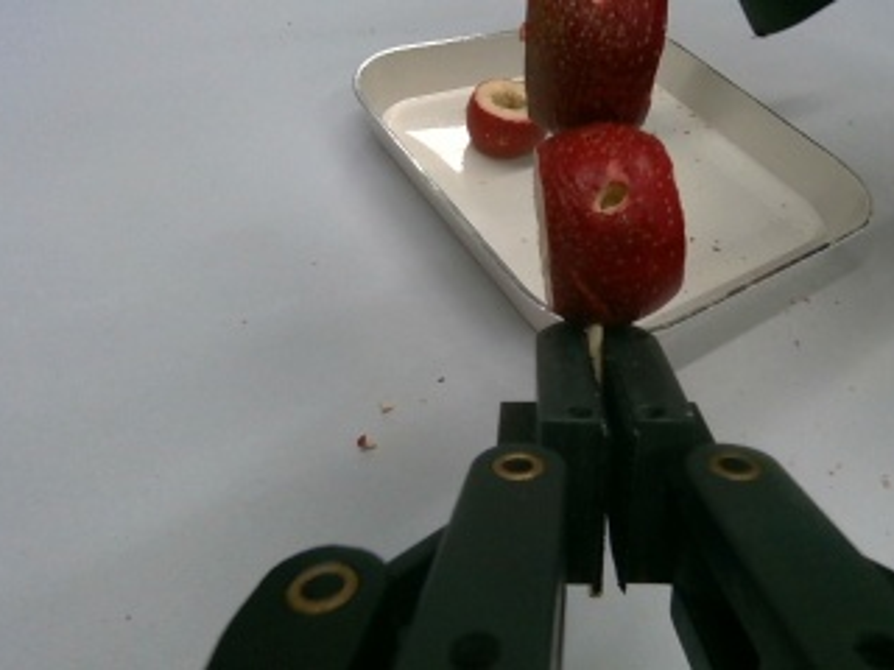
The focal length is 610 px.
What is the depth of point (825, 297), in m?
0.21
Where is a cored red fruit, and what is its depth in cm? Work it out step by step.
Position in the image: (607, 196)
Endpoints: (600, 123), (622, 323)
Apparent size = √((622 - 600)² + (323 - 123)²) = 201 px
Actual size ≈ 3.0 cm
Depth = focal length × actual size / apparent size = 610 × 3.0 / 201 = 9.1 cm
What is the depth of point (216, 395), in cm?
14.4
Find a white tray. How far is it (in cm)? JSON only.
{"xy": [772, 196], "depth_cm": 23.4}
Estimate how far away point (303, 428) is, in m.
0.14
